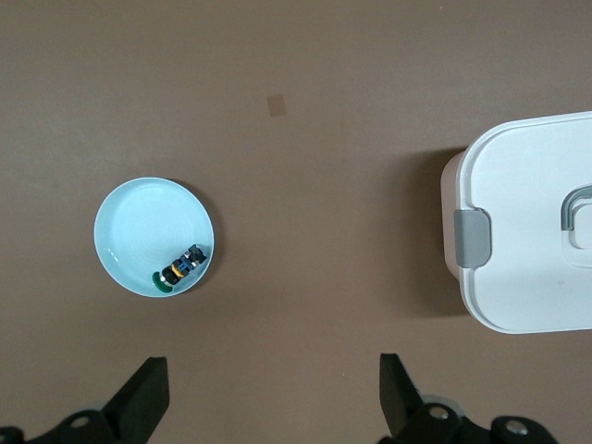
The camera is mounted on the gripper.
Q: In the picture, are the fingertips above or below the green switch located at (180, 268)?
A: below
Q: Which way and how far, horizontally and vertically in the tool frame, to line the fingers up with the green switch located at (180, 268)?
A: left by 0.163 m, then down by 0.032 m
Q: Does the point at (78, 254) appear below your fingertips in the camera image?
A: no
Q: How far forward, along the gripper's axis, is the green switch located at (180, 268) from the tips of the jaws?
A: 0.359 m
